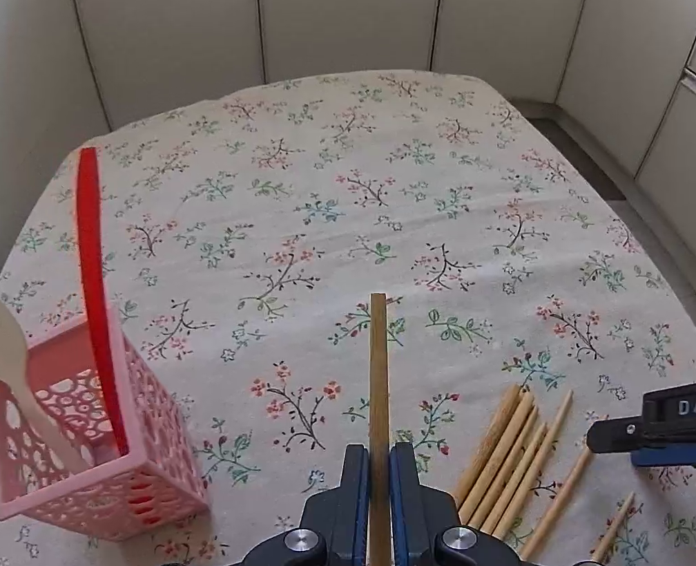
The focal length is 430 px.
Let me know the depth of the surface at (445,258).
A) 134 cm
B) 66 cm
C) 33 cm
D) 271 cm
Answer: C)
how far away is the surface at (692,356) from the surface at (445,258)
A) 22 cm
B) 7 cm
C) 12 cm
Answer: A)
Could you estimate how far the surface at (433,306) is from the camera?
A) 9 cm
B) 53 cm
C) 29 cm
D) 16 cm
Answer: C)
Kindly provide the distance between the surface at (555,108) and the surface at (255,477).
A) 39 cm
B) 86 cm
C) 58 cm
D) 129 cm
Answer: D)
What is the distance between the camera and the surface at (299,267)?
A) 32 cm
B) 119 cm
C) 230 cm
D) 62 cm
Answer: A)
